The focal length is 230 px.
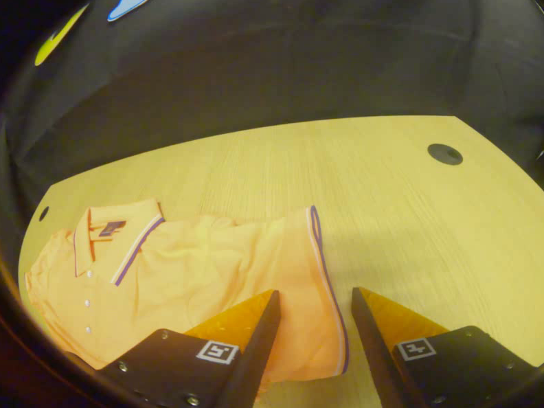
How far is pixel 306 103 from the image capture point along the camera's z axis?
0.314 m

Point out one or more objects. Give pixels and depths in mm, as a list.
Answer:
- orange polo shirt (184,279): 174 mm
- round black grommet (446,154): 232 mm
- wooden table (425,231): 165 mm

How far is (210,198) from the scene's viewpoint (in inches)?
9.60

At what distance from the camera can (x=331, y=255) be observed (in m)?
0.171

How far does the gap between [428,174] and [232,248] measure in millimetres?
236

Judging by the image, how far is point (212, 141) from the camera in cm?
34.2

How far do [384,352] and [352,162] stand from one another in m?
0.231

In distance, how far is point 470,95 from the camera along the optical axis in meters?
0.247

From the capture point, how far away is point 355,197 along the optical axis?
0.209 metres

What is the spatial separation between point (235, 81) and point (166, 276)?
30.1 cm

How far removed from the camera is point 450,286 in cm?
12.3

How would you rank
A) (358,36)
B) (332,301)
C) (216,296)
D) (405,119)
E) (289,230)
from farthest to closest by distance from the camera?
(405,119)
(358,36)
(289,230)
(216,296)
(332,301)

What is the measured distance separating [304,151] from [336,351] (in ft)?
0.834

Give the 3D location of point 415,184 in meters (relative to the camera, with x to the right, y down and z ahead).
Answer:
(0.157, -0.024, 0.206)

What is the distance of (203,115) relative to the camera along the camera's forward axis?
1.067 ft

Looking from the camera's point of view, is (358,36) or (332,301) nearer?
(332,301)

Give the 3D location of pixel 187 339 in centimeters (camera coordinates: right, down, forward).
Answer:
(-4.1, 6.7, 7.5)

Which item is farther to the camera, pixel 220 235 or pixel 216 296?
pixel 220 235
